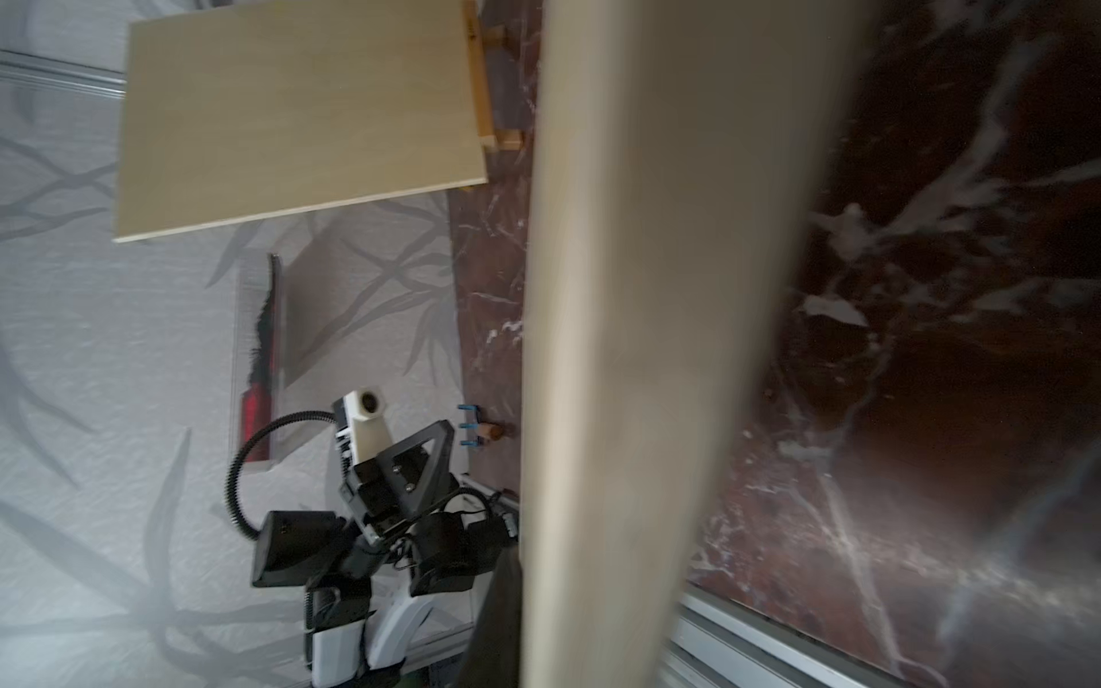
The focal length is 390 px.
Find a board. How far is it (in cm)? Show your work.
Pixel: (296, 106)
Endpoints: (122, 133), (470, 76)
Size in pixels = √((470 − 122)² + (133 − 76)²) = 353 px
Real size ≈ 44.0 cm
Distance = focal length × real size ÷ size in pixels = 390 × 44.0 ÷ 353 = 48.6 cm
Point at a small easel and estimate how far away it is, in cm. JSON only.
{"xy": [499, 139], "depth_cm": 48.3}
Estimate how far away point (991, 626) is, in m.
0.14
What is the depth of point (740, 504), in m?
0.23
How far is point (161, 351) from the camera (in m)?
0.67
